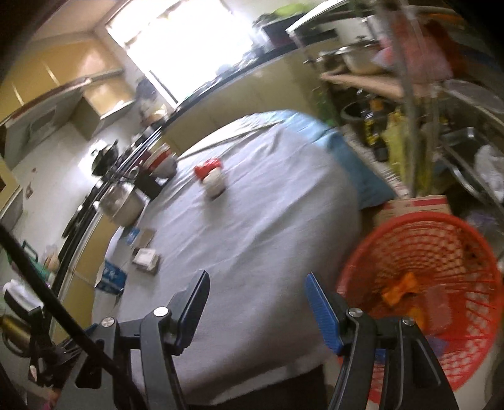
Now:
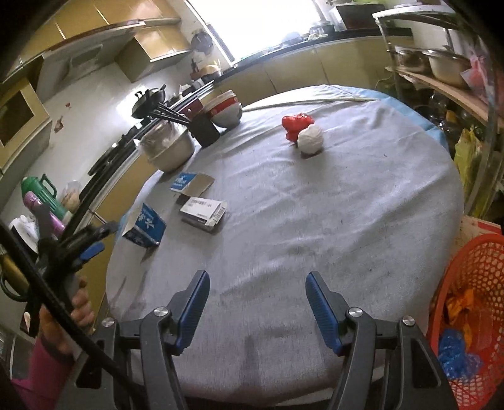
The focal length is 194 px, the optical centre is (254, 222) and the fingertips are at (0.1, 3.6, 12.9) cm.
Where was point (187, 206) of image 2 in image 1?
[137, 256]
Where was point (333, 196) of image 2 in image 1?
[226, 229]
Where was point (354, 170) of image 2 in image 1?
[244, 202]
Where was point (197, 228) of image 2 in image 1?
[144, 273]
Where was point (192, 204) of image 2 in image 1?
[140, 255]
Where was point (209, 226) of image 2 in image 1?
[149, 270]
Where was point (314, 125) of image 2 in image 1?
[215, 170]
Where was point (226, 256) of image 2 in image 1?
[161, 290]
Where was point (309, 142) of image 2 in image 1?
[210, 186]
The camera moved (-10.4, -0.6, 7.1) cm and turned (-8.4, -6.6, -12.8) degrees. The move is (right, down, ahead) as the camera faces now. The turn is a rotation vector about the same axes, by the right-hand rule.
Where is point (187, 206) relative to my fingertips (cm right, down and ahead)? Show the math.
Match in image 1: (137, 256)
Lens distortion: too large to triangulate
Estimated depth ≈ 34.7 cm
Right of the camera ≈ -12.6 cm
Down from the camera ≈ -3.0 cm
From the fingertips = (right, down, depth) - fingertips = (-12.6, -3.0, 34.7) - (0.1, 3.6, 12.9) = (-12.7, -6.6, 21.8) cm
Is that point where the fingertips would close? no
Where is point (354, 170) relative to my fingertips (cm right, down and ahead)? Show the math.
Match in image 1: (244, 202)
Lens distortion: too large to triangulate
Estimated depth ≈ 23.1 cm
Right of the camera ≈ 13.4 cm
Down from the camera ≈ -7.0 cm
From the fingertips = (right, down, depth) - fingertips = (13.4, -7.0, 23.1) - (0.1, 3.6, 12.9) = (13.3, -10.6, 10.2) cm
Is that point where the fingertips would close? no
